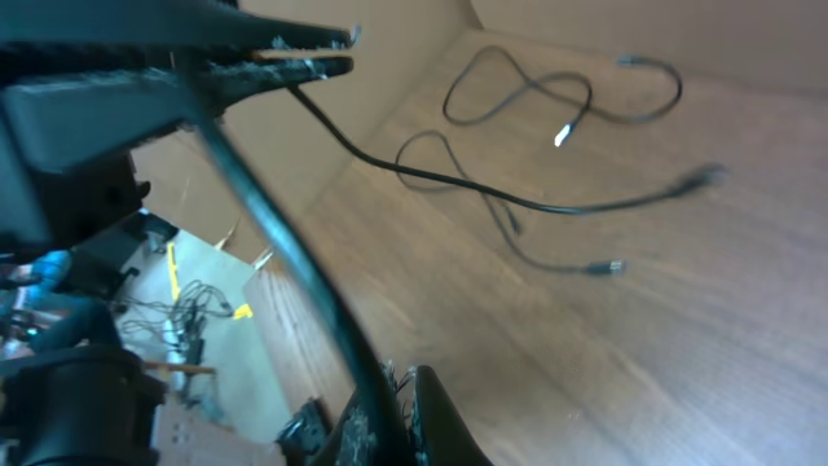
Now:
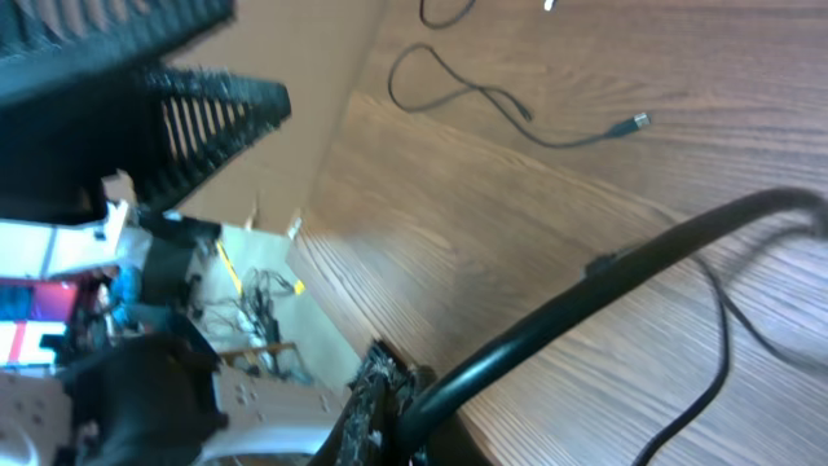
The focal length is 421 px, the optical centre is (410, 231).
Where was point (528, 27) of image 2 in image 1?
[536, 152]
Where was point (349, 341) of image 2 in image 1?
[285, 390]
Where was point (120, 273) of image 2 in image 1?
hidden
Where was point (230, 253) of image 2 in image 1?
[179, 257]
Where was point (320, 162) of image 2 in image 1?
[309, 205]
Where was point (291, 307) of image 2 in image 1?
[224, 331]
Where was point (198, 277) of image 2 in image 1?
[136, 272]
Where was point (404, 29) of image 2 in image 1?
[425, 114]
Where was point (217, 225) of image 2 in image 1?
[176, 228]
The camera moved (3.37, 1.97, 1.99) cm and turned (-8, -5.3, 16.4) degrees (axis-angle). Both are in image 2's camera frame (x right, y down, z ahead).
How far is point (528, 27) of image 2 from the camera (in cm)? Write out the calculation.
In image 1: (536, 152)
Lens distortion: small
With the camera's turn undone = (536, 152) rotated by (8, 5.3, -16.4) degrees = (547, 45)
Parallax in x = 547 - 528 = 19 px
Pixels from centre = 547 - 410 = 137 px
Depth = (focal length × move right - pixels from centre × move ahead) / parallax = (421 × 3.37 - 137 × 1.99) / 19 = (1418.77 - 272.63) / 19 = 1146.14 / 19 = 60.3 cm
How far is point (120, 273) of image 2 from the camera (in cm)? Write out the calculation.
In image 1: hidden, so can't triangulate
Depth ≈ 314.6 cm
